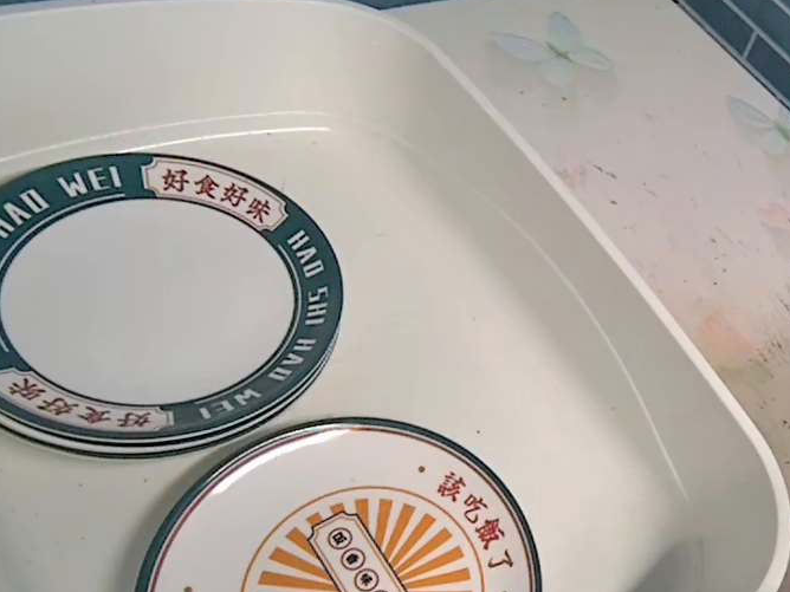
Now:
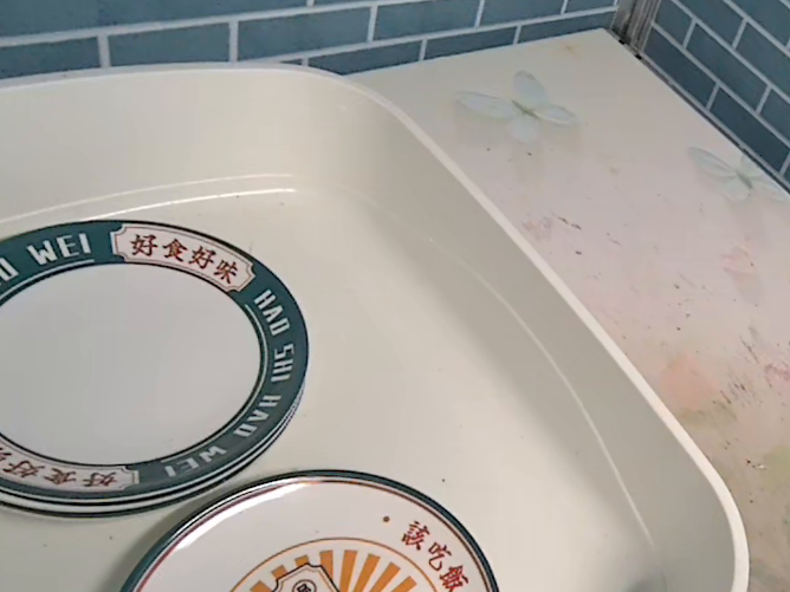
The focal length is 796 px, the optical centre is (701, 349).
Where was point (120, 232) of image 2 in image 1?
[150, 166]
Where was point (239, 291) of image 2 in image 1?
[272, 230]
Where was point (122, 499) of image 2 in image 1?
[157, 440]
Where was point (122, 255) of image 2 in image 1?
[153, 190]
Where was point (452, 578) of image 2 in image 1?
[488, 531]
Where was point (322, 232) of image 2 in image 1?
[355, 173]
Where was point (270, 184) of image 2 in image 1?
[302, 122]
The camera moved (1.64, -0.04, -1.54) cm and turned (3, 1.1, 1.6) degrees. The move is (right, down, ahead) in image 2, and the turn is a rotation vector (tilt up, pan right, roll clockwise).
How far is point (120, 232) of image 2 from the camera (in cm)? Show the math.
Match in image 1: (150, 166)
Lens distortion: small, but non-square pixels can throw off triangulation
Estimated depth ~ 47.4 cm
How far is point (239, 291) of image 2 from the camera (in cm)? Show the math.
Match in image 1: (272, 230)
Lens distortion: small
With the camera's turn undone = (272, 230) rotated by (-3, -1.1, -1.6) degrees = (252, 284)
Shift in x = 252 - 239 = 13 px
Pixels from centre = 252 - 701 = -449 px
Depth = (focal length * move right - pixels from centre * move ahead) / shift = (796 * 1.64 - (-449) * (-1.54)) / 13 = (1305.44 - 691.46) / 13 = 613.98 / 13 = 47.2 cm
